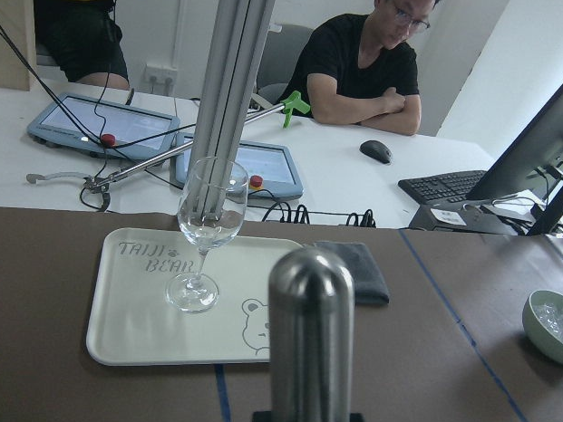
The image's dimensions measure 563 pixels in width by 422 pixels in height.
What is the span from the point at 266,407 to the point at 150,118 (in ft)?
2.759

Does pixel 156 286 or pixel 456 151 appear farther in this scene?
pixel 456 151

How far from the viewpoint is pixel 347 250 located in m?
0.714

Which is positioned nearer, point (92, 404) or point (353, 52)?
point (92, 404)

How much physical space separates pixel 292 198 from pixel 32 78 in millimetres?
755

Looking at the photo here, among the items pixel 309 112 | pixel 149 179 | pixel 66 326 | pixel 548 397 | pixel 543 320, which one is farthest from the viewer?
pixel 309 112

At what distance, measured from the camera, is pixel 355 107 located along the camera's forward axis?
1450 mm

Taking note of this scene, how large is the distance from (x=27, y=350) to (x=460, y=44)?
7.827 ft

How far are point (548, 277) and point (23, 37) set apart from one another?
131.2 centimetres

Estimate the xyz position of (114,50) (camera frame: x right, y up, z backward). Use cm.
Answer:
(-54.7, 52.9, -138.0)

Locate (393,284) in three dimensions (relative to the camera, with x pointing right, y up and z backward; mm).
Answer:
(187, -123, -701)

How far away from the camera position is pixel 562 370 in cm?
64.9

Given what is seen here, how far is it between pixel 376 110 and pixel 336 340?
1.492 m

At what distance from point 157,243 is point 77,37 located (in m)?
1.036

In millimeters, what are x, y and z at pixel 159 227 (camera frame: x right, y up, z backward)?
(-189, -26, -650)

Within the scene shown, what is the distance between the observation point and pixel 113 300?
52.5 cm

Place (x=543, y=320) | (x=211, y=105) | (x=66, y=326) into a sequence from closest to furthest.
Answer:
1. (x=66, y=326)
2. (x=211, y=105)
3. (x=543, y=320)

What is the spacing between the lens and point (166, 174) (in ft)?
3.122

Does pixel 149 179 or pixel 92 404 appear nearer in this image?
pixel 92 404

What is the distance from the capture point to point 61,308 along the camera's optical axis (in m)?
0.496

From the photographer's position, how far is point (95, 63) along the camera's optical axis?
4.356 feet

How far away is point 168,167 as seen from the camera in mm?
973

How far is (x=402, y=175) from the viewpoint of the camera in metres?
1.289
